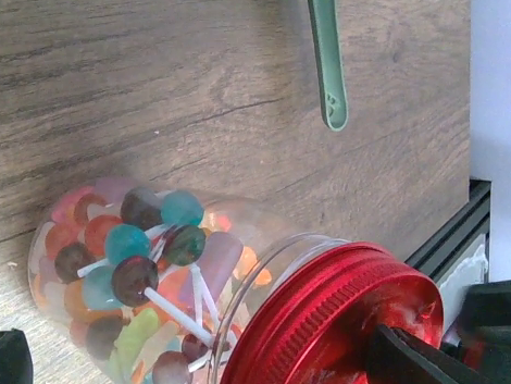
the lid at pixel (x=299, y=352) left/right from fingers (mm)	right by 19
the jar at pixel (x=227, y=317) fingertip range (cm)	1.0
